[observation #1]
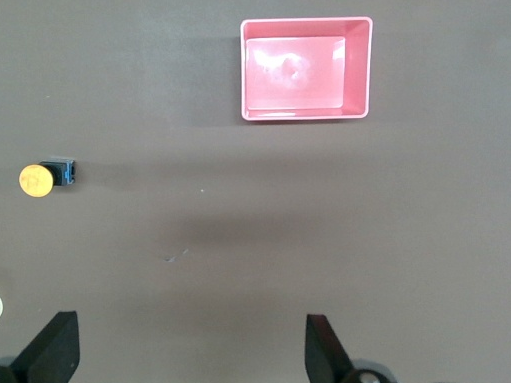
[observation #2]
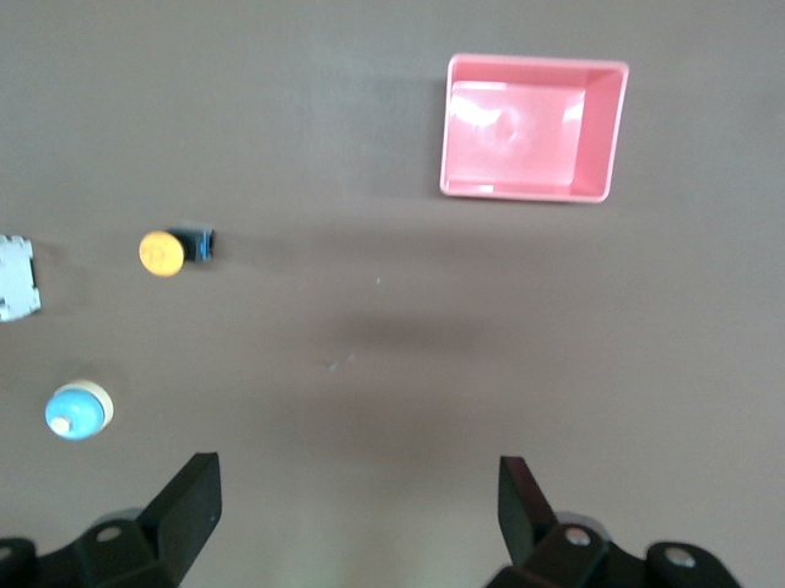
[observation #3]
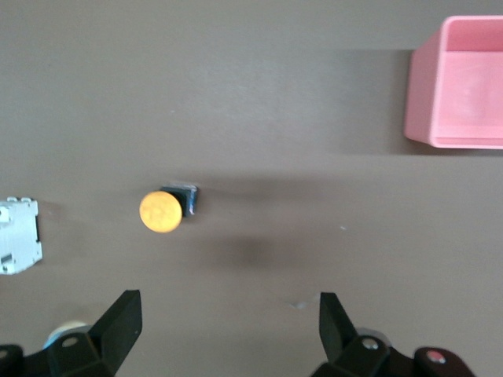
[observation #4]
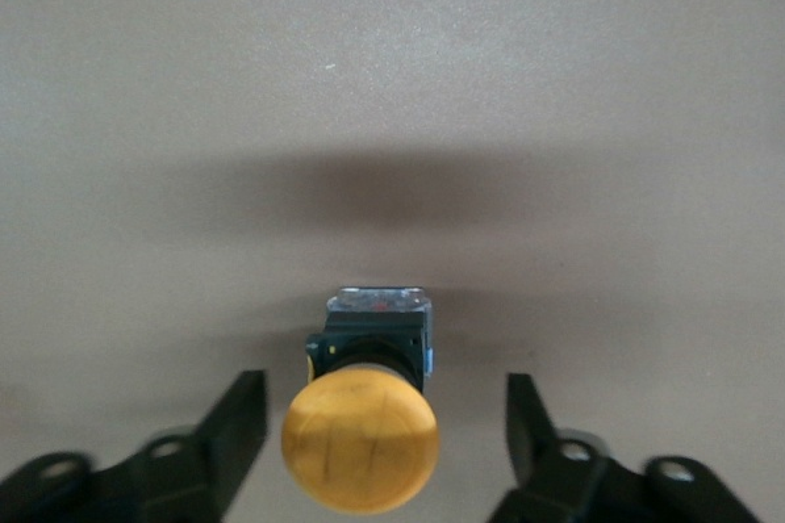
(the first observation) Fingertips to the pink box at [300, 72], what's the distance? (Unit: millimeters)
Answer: 405 mm away.
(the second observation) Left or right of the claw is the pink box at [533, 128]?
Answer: right
